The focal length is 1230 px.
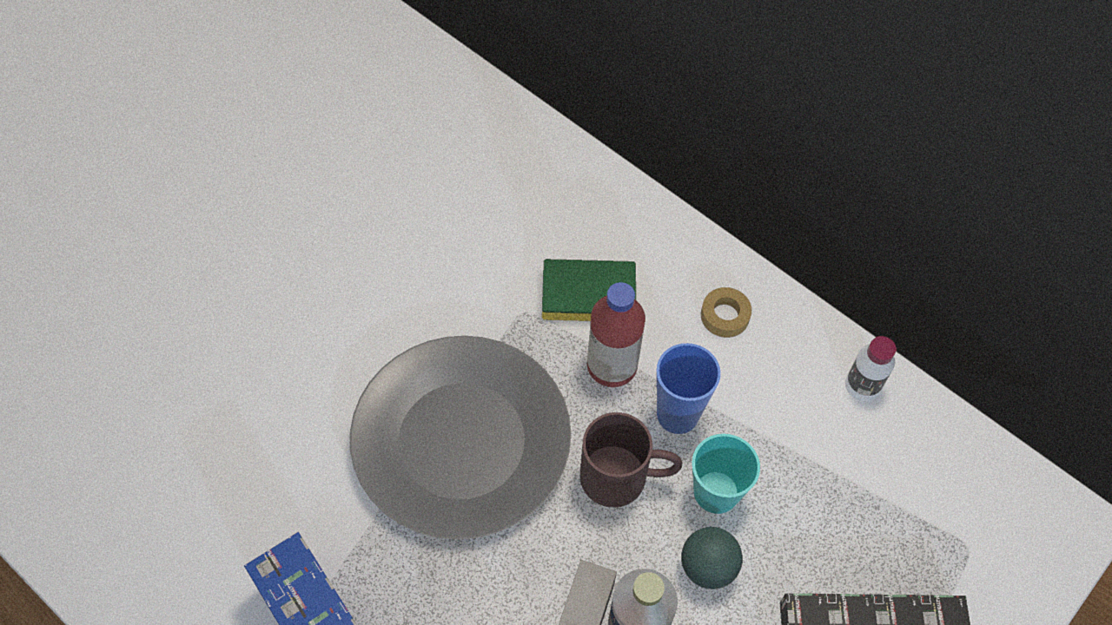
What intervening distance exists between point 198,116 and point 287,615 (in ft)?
2.413

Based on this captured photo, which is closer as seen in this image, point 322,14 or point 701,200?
point 322,14

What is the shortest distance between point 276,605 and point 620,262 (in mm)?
582

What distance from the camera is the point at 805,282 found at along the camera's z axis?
1845mm

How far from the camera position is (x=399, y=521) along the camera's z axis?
1.363m

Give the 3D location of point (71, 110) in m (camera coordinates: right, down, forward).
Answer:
(-0.654, -0.273, 1.664)

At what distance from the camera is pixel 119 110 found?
5.465 ft

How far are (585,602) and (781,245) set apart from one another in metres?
0.732

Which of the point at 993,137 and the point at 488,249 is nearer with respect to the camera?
the point at 993,137

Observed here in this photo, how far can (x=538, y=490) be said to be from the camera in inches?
54.65

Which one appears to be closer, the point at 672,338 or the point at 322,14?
the point at 672,338

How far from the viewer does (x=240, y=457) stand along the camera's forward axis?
1.423 metres

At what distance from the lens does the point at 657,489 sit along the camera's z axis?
1411 millimetres

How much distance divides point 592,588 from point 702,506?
17.4cm

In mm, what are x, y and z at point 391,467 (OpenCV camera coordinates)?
(-188, 177, 1410)

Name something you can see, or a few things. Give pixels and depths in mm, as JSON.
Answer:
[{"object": "bottle", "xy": [615, 337], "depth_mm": 1368}, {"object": "ball", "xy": [711, 557], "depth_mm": 1306}]

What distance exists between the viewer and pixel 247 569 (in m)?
1.273

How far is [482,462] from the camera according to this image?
1.420 metres
